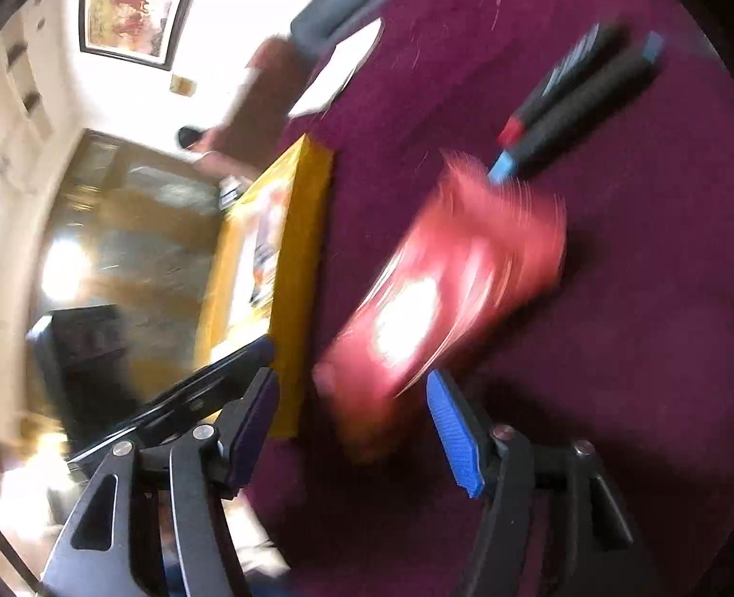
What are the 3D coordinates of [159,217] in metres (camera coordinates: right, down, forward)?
(-2.140, -0.852, 2.433)

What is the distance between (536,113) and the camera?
10.0 cm

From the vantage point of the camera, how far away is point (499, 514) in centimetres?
4.4

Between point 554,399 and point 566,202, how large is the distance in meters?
0.08

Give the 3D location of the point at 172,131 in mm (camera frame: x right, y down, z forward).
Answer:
(-1945, -1716, 2168)

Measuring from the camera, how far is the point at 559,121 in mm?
89

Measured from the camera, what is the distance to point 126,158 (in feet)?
6.91

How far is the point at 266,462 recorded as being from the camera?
25.0 cm

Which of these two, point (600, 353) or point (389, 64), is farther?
point (389, 64)

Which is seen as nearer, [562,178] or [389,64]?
[562,178]

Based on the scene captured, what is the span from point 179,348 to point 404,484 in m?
3.20

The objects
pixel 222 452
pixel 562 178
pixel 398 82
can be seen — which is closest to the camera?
pixel 222 452

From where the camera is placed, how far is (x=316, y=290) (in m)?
0.25

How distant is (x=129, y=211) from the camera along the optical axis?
7.242ft

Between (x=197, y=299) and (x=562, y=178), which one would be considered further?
(x=197, y=299)

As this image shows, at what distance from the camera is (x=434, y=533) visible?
105 mm

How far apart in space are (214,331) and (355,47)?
1.584ft

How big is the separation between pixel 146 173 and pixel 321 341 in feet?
11.07

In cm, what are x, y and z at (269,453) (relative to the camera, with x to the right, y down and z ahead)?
(-9.4, 15.3, 25.0)

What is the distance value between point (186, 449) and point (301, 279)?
19.8 cm

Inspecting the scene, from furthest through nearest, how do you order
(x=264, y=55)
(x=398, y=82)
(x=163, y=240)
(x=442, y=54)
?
(x=163, y=240)
(x=264, y=55)
(x=398, y=82)
(x=442, y=54)

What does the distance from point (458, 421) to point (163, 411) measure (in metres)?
0.13

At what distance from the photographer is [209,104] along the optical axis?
1.87m
